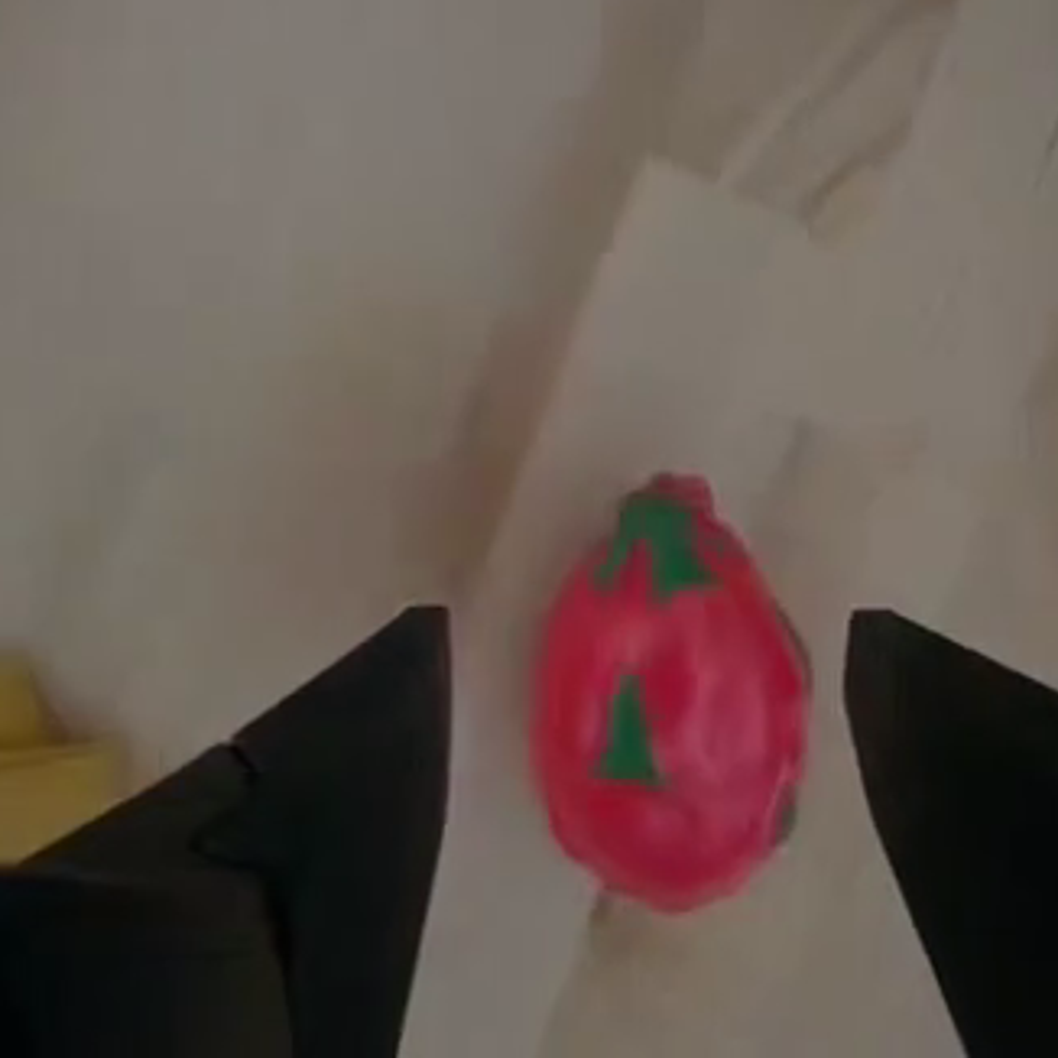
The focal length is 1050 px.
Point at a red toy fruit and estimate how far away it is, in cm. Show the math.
Location: (673, 666)
Endpoints: (538, 685), (804, 700)
Apparent size = sqrt((804 - 538)**2 + (700 - 685)**2) = 266 px
Real size ~ 4.3 cm
Depth = focal length * real size / apparent size = 1050 * 4.3 / 266 = 17.0 cm
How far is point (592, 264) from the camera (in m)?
0.198
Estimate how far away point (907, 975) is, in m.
0.227
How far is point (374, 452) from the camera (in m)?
0.194
